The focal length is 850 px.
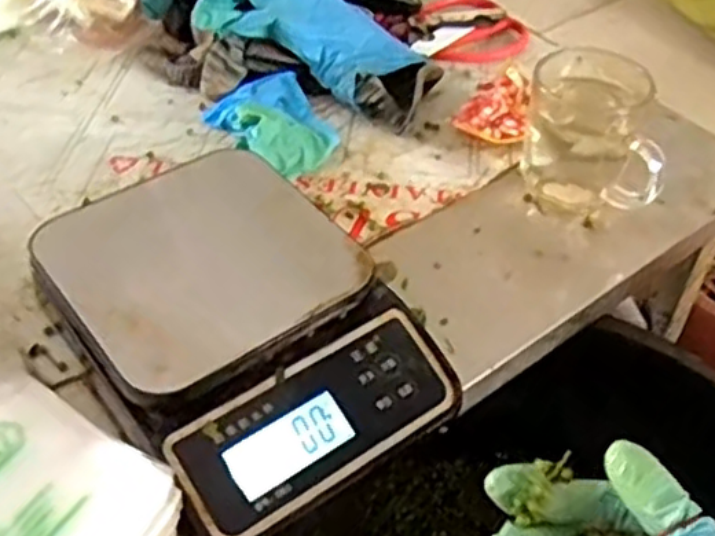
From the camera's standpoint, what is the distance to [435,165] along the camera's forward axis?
0.600m

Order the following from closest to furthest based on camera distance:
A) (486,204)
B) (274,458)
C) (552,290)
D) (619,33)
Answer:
(274,458)
(552,290)
(486,204)
(619,33)

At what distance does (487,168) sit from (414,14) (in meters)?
0.198

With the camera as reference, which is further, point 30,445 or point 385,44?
point 385,44

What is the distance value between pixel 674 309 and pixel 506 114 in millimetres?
227

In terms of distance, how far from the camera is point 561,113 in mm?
538

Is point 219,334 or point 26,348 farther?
point 26,348

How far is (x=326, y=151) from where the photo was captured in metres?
0.592

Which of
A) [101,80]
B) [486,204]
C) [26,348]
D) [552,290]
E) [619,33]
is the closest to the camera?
[26,348]

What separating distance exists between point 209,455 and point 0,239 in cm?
22.9

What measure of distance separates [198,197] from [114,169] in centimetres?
12.2

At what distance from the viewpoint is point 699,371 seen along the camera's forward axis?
0.546m

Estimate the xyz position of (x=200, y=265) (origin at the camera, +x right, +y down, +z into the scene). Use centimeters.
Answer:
(-8.4, -0.1, 45.4)

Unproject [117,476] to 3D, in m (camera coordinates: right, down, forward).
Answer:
(-0.110, 0.095, 0.394)

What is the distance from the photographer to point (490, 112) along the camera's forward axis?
60.2 cm

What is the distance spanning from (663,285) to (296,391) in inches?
14.98

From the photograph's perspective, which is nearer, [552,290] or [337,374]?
[337,374]

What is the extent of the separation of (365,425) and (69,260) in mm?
176

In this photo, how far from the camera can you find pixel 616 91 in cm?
56.4

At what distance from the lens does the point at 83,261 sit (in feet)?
1.467

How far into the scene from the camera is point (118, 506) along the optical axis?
1.262ft

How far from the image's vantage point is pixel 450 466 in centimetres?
62.5

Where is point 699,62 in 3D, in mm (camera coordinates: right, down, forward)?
(595, -358, 1467)
